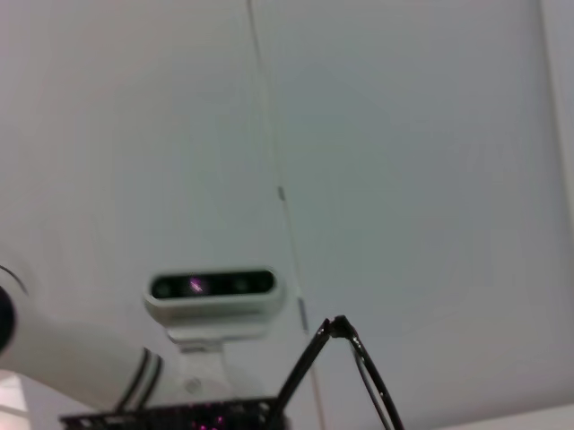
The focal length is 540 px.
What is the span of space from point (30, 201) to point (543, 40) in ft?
2.27

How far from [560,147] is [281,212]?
37.9 centimetres

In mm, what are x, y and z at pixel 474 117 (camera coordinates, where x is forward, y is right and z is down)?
(735, 245, -133)

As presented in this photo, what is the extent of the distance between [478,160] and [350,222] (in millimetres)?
193

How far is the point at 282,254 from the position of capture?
716 millimetres

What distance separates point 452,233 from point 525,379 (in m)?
0.23

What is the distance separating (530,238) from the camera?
0.73 m

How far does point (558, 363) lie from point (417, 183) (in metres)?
0.32

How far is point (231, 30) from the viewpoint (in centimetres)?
70.3

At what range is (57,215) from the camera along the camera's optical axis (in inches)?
27.15

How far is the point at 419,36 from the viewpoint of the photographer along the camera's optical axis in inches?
28.40

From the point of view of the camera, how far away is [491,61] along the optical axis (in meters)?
0.73

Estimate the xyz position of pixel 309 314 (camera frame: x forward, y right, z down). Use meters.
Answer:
(0.726, 0.022, 0.132)

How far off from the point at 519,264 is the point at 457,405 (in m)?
0.21

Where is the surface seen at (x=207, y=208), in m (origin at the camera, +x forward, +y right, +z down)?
(0.704, -0.111, -0.010)

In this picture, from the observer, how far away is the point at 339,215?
71.9 cm

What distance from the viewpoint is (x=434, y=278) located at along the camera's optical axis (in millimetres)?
734

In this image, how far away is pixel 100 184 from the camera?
0.70 metres
